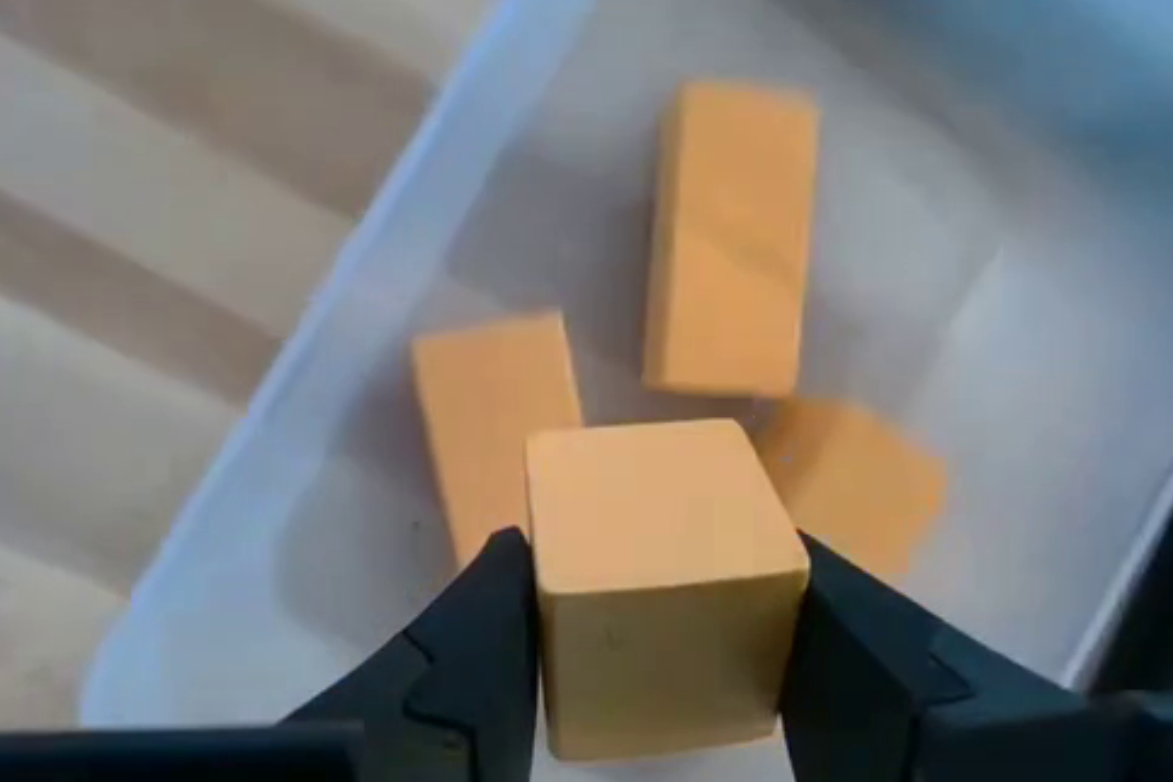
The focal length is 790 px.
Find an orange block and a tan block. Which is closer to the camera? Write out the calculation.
Orange block: pixel (739, 132), depth: about 15.7 cm
Tan block: pixel (669, 550), depth: about 8.8 cm
Compare the depths: 8.8 < 15.7
Answer: tan block
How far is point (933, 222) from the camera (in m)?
0.18
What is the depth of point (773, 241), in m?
0.16
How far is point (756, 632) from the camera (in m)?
0.09
